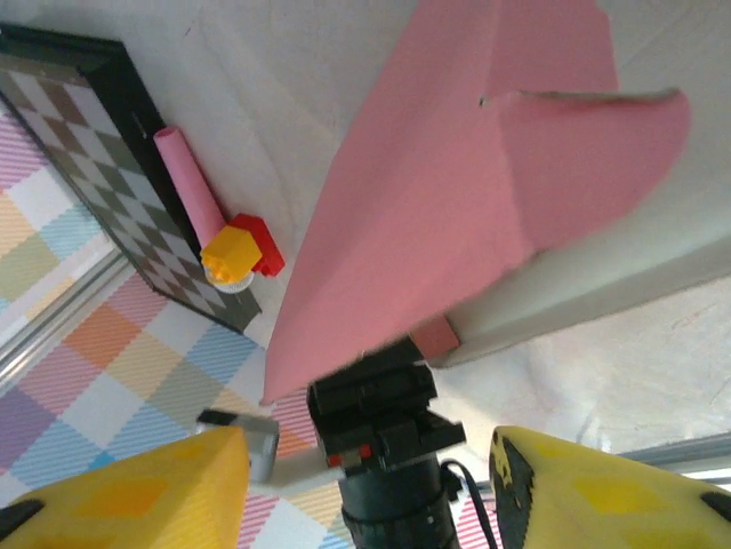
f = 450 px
Suppose the picture is shown in a mirror. Does the checkerboard at (51, 97) then appear on the left?
Answer:
No.
From the camera's view, which way should the gripper move to get away from the pink cylinder at (203, 212): left or right?
Answer:
Right.
